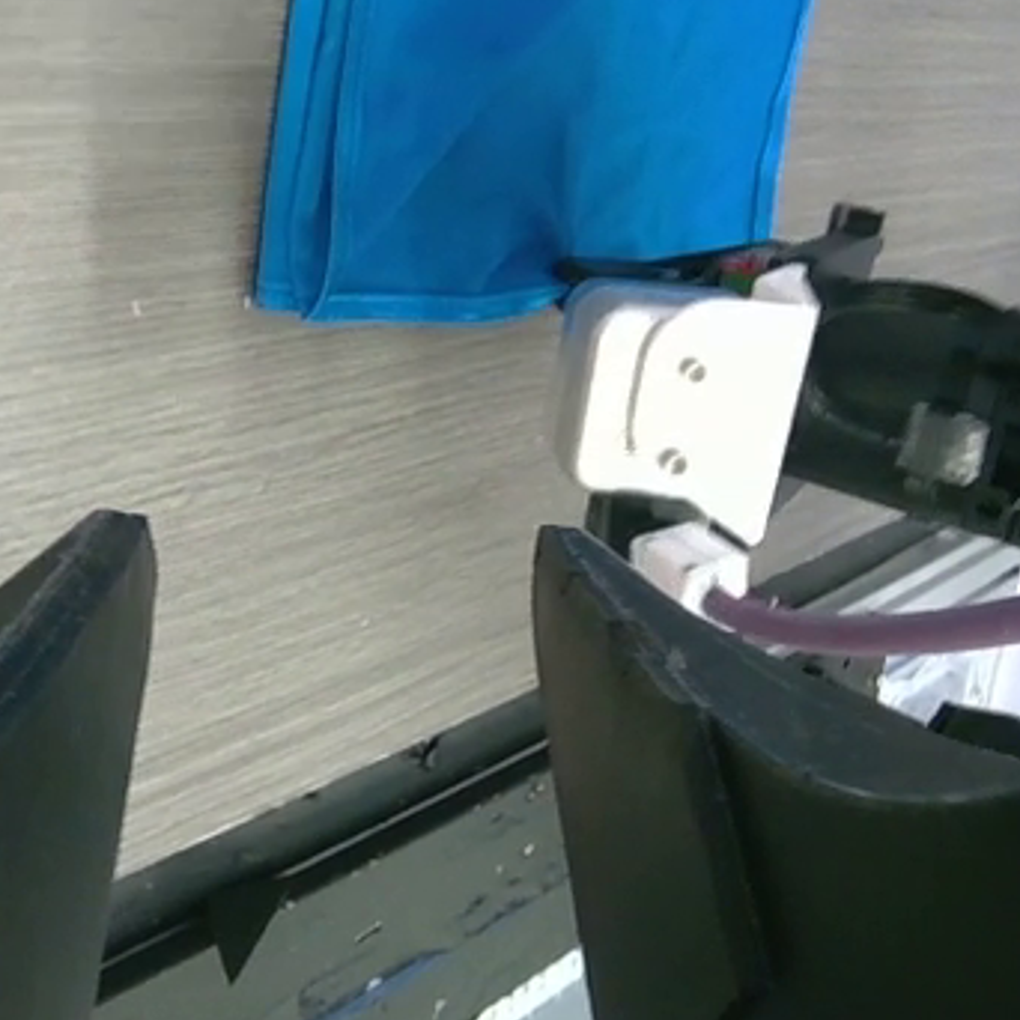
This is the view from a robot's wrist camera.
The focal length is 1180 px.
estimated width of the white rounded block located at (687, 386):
4.8 centimeters
